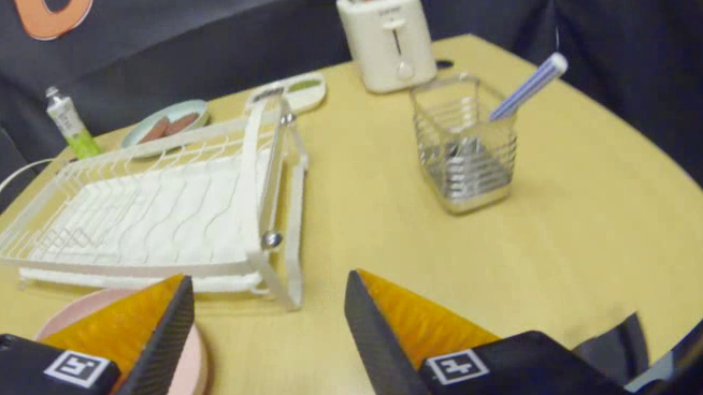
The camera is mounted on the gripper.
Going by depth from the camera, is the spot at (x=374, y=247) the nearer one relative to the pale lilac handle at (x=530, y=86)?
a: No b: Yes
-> a: No
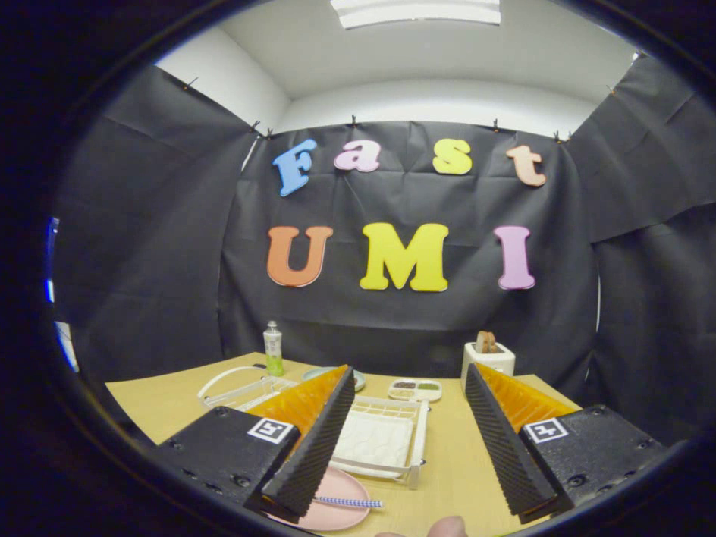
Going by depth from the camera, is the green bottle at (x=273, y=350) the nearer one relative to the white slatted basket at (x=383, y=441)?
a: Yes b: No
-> b: No
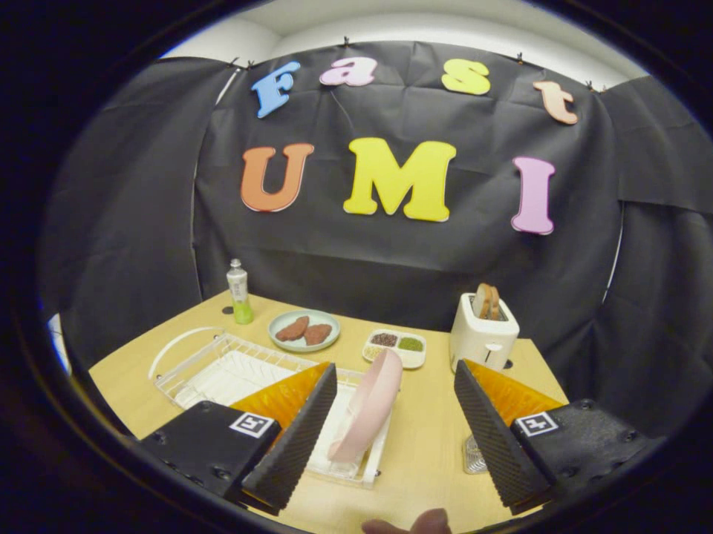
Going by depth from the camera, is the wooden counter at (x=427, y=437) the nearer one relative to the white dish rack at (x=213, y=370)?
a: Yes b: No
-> a: Yes
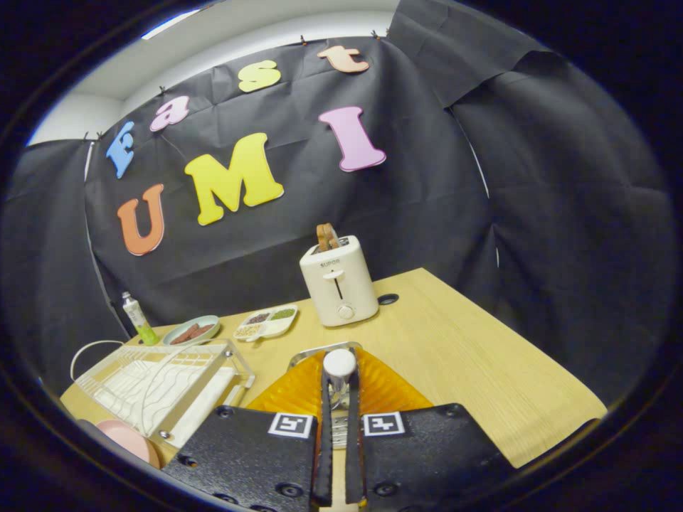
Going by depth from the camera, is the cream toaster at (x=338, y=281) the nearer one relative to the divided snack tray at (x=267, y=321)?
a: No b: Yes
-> b: Yes
